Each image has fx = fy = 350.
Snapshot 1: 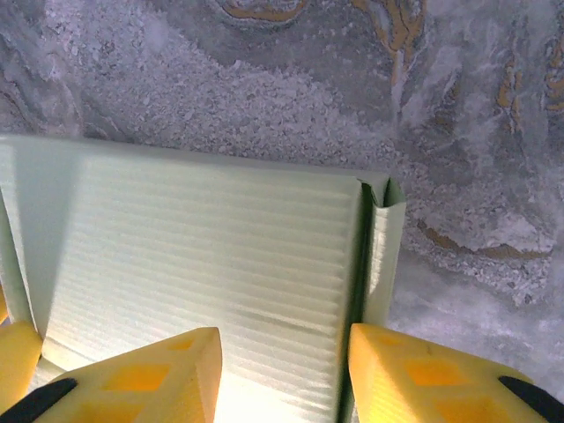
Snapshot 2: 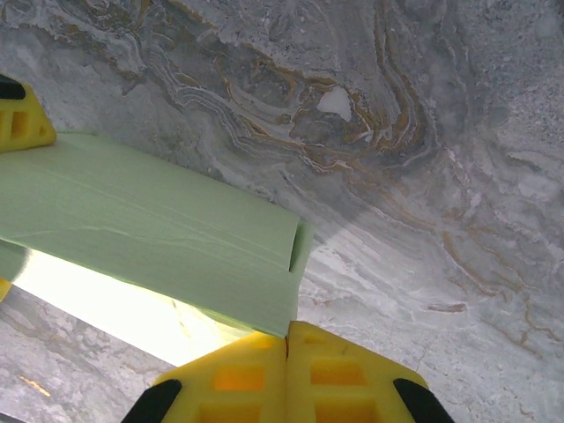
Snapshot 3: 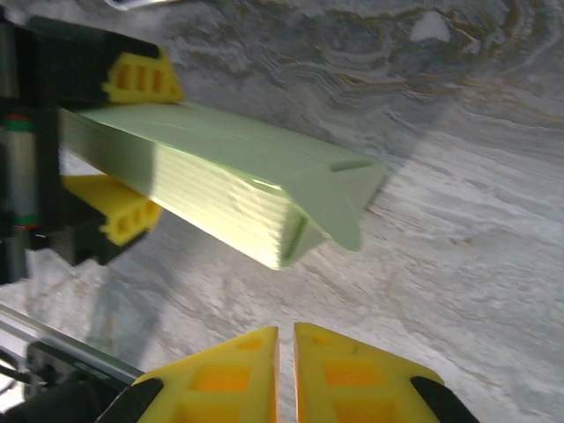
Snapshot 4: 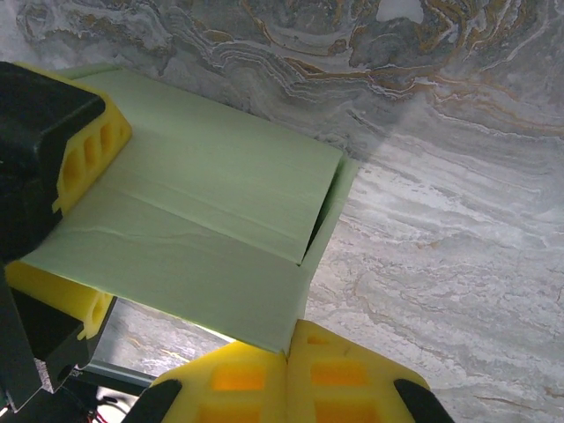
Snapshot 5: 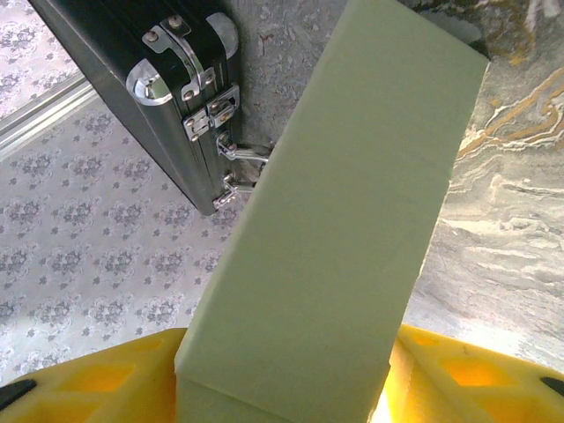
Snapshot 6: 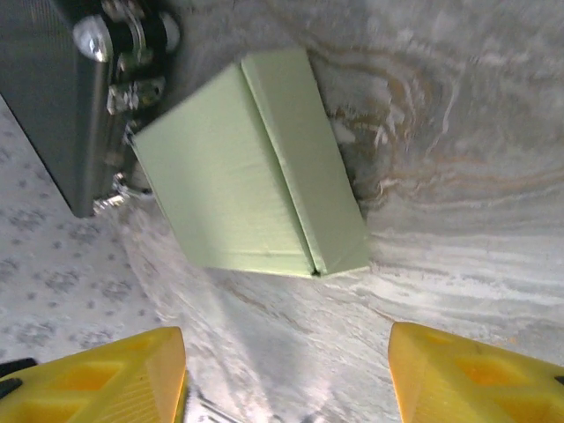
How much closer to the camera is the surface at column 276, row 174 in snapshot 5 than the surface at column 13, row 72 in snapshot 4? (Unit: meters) 0.024 meters
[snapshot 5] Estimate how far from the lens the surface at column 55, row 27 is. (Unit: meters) 0.276 meters
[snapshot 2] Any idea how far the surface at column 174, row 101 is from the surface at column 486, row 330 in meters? 0.249 meters
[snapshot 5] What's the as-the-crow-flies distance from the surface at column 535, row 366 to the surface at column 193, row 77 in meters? 0.170 meters
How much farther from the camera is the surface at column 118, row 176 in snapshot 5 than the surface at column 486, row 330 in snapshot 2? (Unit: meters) 0.415 meters
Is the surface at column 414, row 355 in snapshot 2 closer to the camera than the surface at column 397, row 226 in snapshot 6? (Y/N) N
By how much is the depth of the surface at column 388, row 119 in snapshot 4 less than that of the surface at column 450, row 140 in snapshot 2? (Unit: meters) 0.028 meters
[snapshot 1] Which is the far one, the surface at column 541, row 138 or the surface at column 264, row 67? The surface at column 264, row 67
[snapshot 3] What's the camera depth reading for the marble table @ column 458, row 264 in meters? 0.201 meters
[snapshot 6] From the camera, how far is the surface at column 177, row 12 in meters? 0.224 meters
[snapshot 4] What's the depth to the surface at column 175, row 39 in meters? 0.192 meters
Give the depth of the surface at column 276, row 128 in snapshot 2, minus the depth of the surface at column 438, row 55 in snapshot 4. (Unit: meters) 0.050 meters
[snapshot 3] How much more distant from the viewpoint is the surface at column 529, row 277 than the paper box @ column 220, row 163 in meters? 0.076 meters
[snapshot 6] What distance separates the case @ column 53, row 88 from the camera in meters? 0.259 meters
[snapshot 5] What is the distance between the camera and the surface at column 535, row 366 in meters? 0.067 meters
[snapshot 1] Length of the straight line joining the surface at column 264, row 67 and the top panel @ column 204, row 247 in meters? 0.069 meters
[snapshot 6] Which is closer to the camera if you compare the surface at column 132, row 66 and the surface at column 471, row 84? The surface at column 471, row 84
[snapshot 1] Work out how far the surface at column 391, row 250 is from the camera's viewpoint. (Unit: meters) 0.094 meters
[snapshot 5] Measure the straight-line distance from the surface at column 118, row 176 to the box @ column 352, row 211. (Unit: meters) 0.648 meters
